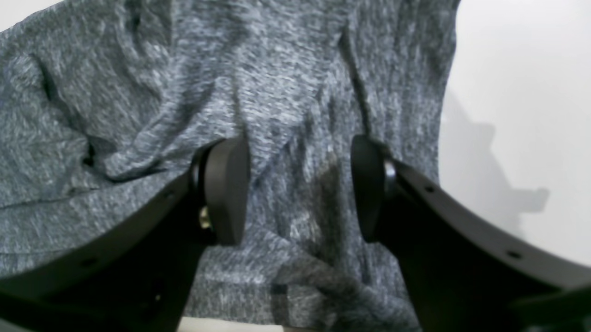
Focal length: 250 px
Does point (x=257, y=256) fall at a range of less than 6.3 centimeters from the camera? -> No
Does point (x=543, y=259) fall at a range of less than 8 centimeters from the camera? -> Yes
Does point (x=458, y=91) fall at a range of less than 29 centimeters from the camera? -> Yes
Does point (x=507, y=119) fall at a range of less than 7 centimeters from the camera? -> No
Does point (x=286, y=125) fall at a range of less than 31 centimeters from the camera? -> Yes
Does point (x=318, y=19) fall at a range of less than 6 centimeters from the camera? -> No
